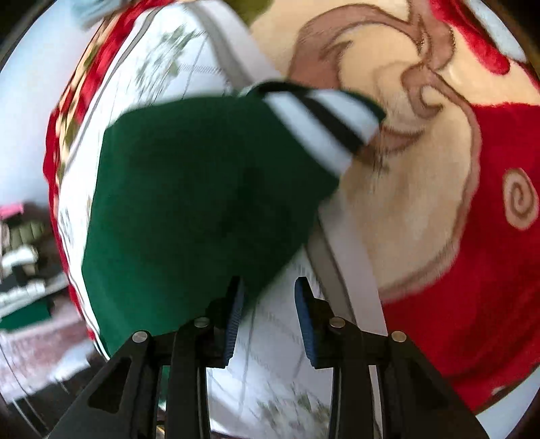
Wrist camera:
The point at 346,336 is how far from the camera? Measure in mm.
67 mm, roughly.
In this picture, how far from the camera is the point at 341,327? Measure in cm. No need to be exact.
It's 7 cm away.
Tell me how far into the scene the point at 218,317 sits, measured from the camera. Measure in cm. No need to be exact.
The point at 218,317 sits about 8 cm away.
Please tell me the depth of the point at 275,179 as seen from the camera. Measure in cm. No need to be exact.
The depth is 11 cm.
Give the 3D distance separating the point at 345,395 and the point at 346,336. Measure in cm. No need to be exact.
Approximately 3 cm.
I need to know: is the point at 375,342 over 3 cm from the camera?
yes
